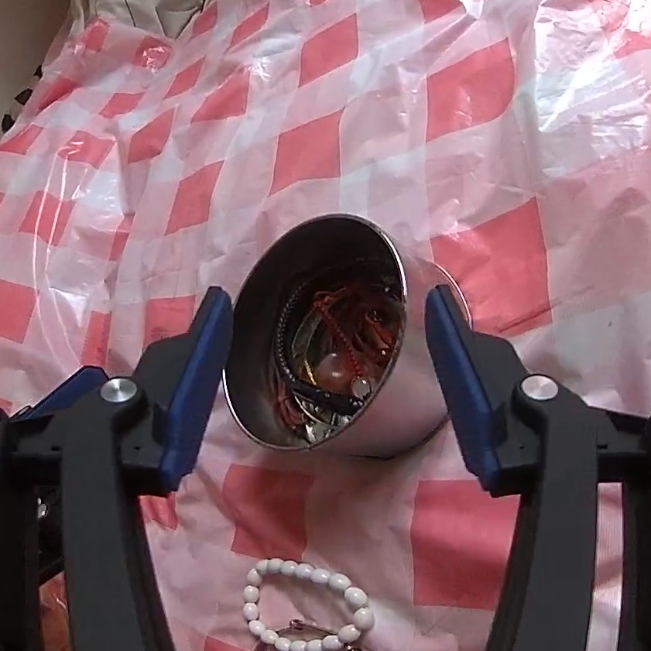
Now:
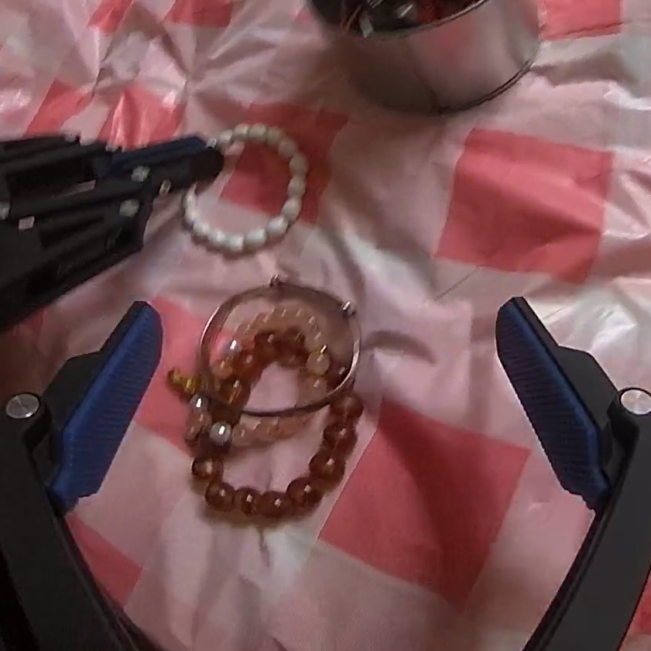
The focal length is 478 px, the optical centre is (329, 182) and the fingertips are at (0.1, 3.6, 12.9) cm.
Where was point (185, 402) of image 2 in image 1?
out of view
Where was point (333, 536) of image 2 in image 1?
out of view
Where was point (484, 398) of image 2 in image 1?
out of view
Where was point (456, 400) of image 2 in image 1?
out of view
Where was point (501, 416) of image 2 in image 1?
out of view
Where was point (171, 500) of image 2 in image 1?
out of view
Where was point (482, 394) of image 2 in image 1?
out of view
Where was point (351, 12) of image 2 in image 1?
[277, 392]
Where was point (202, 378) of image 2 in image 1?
out of view
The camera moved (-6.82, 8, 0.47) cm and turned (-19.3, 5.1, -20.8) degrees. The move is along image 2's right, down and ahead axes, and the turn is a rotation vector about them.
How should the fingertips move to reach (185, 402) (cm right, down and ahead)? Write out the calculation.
Match in image 1: out of view, so can't triangulate
Estimated depth: about 16.7 cm
Right of the camera: about -5.7 cm
Down from the camera: about 8.6 cm
Offset = (right, down, depth) - fingertips = (-5.7, 8.6, 16.7) - (0.1, 3.6, 12.9) = (-5.8, 5.0, 3.8) cm
Would the fingertips close on that exact spot? no
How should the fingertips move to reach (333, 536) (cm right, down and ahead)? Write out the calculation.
Match in image 1: out of view, so can't triangulate
Estimated depth: about 12.2 cm
Right of the camera: about 0.1 cm
Down from the camera: about 11.3 cm
Offset = (right, down, depth) - fingertips = (0.1, 11.3, 12.2) - (0.1, 3.6, 12.9) = (0.0, 7.7, -0.7) cm
Would the fingertips close on that exact spot? no
